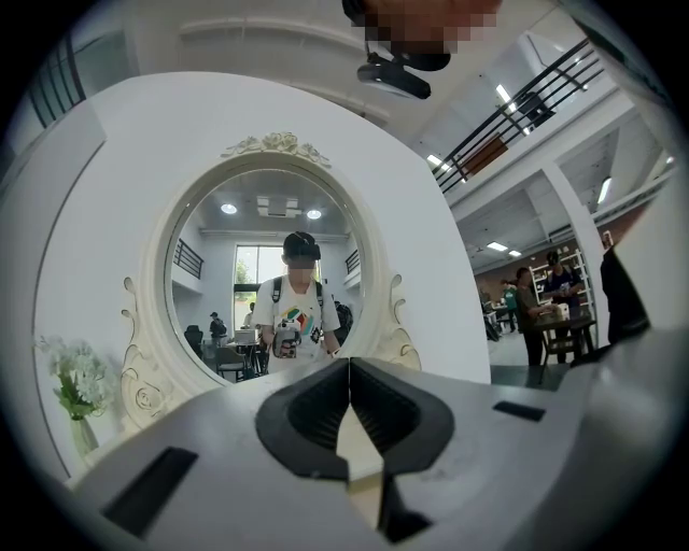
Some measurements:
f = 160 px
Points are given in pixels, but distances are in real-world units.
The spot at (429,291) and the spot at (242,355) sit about 506 millimetres from each other.
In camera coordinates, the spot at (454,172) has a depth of 2297 millimetres.
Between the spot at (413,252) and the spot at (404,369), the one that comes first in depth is the spot at (404,369).
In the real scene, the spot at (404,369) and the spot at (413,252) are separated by 465 millimetres, point to point.
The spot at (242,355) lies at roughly 253 millimetres from the camera.
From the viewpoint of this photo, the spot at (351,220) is 434 millimetres away.
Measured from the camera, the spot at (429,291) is 469 millimetres away.
